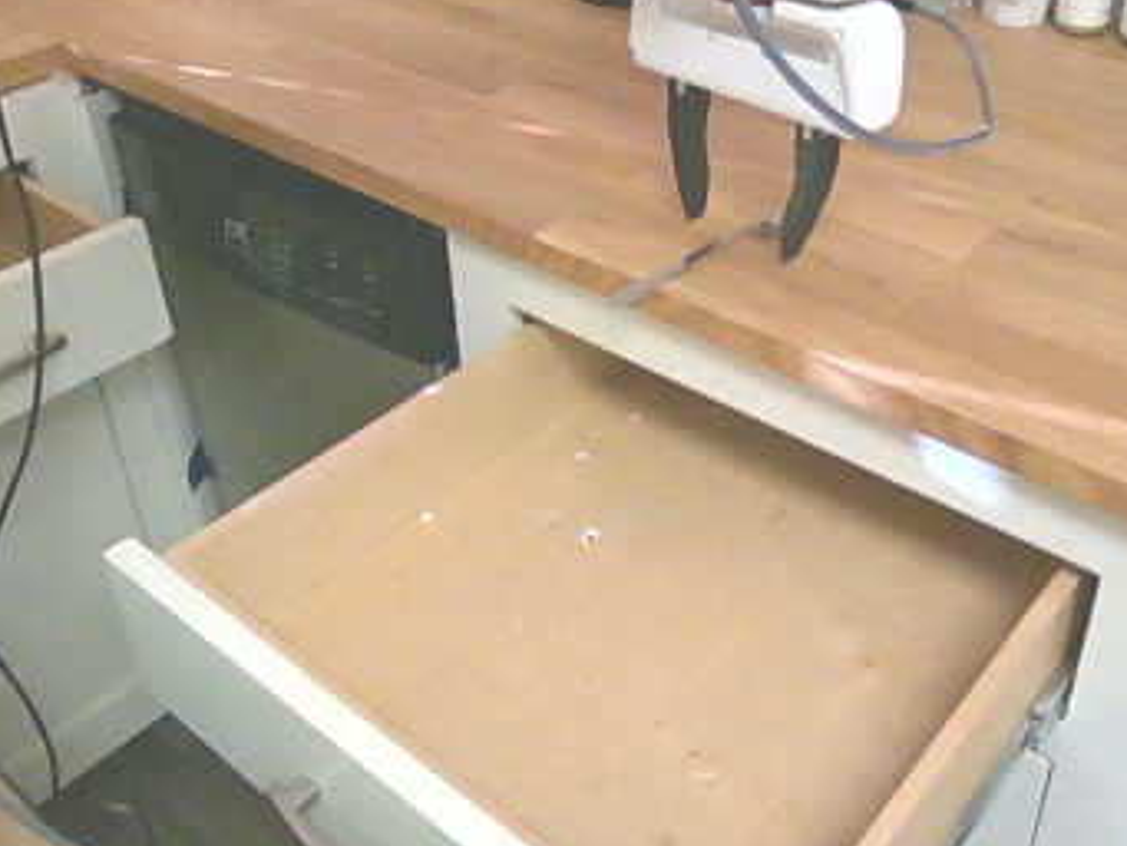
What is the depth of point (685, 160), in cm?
86.5
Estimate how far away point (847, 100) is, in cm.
73.6
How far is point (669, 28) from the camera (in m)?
0.828
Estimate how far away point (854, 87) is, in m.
0.726
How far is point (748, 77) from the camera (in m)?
0.789
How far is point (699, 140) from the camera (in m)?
0.853
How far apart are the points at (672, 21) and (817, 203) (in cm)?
14.9
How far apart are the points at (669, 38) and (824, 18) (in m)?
0.139
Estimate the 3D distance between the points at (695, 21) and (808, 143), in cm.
10.8
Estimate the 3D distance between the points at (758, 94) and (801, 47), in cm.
4.5
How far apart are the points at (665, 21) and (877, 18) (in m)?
0.159
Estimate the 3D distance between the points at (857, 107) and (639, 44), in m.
0.184
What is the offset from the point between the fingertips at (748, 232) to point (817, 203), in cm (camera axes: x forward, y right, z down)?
-5.0, 3.9, -1.6
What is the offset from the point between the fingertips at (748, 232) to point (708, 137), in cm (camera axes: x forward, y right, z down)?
0.1, -2.6, -6.4
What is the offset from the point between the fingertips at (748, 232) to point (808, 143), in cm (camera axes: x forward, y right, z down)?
-7.9, 2.9, -5.0
